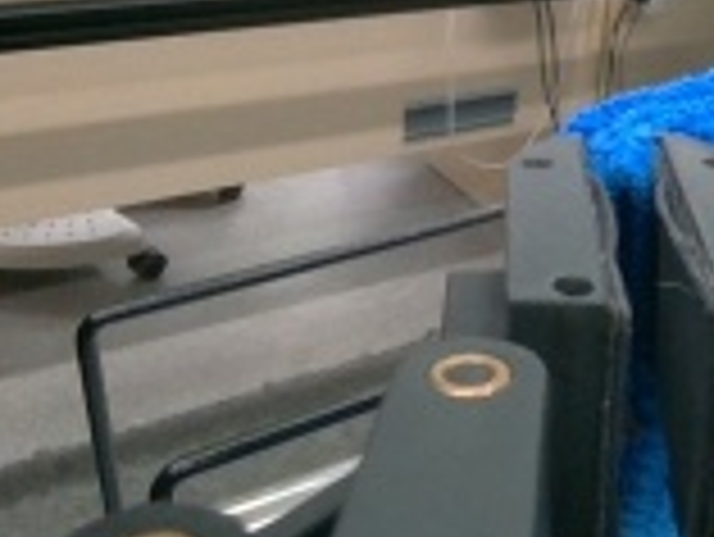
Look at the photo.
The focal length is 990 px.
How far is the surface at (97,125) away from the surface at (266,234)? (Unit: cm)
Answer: 68
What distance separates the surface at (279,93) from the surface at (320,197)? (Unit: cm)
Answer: 72
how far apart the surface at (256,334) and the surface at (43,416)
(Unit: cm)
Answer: 36
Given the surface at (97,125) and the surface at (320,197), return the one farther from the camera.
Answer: surface at (320,197)
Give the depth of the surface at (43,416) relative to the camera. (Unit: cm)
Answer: 157
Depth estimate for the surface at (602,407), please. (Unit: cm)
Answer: 8
